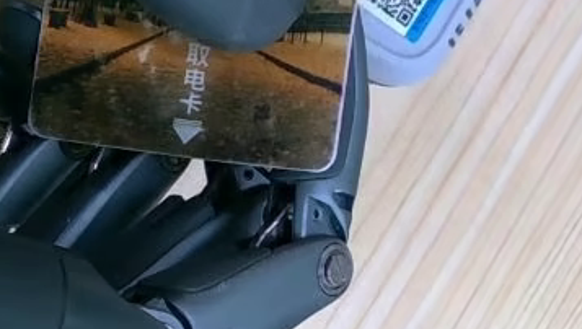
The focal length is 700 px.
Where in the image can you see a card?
[281,90]

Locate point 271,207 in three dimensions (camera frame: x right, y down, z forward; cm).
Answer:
(-0.4, 0.8, 13.7)

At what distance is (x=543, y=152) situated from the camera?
0.745 feet

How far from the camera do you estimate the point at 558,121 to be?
226mm

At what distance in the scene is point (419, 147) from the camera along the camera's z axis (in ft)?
0.691

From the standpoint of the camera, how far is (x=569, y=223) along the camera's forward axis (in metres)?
0.239

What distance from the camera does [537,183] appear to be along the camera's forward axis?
23.0 cm

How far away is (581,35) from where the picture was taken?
22.0 centimetres

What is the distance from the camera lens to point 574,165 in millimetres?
233

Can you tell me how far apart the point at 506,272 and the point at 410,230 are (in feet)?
0.136

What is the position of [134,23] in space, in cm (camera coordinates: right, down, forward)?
(-2.8, -2.5, 12.3)

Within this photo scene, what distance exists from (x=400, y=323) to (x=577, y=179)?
0.076m

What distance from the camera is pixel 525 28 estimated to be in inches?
8.34
